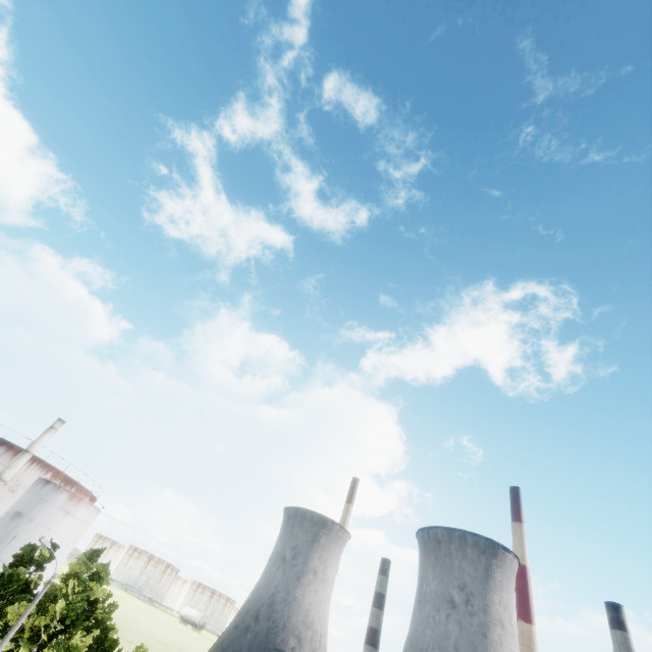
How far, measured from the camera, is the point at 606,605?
6575 cm

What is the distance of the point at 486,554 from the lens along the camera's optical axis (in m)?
75.6

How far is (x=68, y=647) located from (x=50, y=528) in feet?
145

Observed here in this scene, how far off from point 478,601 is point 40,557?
79992 millimetres

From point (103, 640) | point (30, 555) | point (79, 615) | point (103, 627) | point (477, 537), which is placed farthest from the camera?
point (477, 537)

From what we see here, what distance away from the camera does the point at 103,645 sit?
2122 cm

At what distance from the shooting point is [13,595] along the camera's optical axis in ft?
100

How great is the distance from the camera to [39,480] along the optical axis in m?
59.6

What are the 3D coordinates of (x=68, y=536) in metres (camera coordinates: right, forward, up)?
(-45.22, 57.31, -36.98)

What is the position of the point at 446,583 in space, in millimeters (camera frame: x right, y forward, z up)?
(27241, 73562, -58045)

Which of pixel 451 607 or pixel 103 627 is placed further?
pixel 451 607

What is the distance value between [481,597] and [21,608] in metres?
82.4

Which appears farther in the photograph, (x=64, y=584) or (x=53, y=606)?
(x=64, y=584)

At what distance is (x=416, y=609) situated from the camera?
75188mm

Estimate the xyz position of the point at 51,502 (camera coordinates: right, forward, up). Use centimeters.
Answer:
(-4787, 5684, -3082)

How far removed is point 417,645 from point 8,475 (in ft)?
276

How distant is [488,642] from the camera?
64875 millimetres

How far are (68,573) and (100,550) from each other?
2194mm

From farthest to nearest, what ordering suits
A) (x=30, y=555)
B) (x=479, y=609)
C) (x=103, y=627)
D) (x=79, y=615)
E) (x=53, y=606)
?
(x=479, y=609), (x=30, y=555), (x=103, y=627), (x=79, y=615), (x=53, y=606)

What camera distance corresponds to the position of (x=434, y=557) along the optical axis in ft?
259

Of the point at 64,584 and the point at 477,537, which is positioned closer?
the point at 64,584

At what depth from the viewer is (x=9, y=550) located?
51719mm

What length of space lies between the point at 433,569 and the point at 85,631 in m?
74.7
